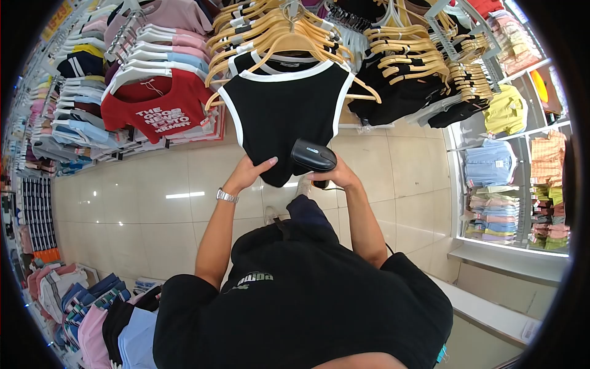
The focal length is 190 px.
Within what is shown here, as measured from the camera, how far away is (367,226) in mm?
431

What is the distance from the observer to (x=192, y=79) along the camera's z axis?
43.1cm

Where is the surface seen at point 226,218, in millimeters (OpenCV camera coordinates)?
(-148, 83, 429)

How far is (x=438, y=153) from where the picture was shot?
153.2 cm

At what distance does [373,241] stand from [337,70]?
0.412m

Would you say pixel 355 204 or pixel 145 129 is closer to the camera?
pixel 355 204

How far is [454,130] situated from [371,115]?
1.603m

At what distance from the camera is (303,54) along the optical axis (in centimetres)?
45.9

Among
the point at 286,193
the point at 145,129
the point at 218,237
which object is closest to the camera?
the point at 218,237

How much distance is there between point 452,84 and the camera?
566mm

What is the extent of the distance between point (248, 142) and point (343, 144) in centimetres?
121.2

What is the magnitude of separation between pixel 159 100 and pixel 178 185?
0.936m

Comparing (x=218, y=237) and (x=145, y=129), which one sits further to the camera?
(x=145, y=129)

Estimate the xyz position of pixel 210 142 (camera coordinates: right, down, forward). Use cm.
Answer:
(-55.5, -28.6, 123.5)

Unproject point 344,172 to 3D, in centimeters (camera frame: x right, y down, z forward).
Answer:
(12.7, -2.5, 41.5)

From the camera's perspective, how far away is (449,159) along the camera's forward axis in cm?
148.2

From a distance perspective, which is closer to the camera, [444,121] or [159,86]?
[159,86]

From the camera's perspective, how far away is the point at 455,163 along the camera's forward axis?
1.418 metres

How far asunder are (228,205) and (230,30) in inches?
18.90

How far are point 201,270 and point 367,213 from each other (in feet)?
1.371

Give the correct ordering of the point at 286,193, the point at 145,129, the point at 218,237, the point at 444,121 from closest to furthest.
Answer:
the point at 218,237, the point at 145,129, the point at 444,121, the point at 286,193

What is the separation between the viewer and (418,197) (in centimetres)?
144.2

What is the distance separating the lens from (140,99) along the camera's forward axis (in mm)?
437
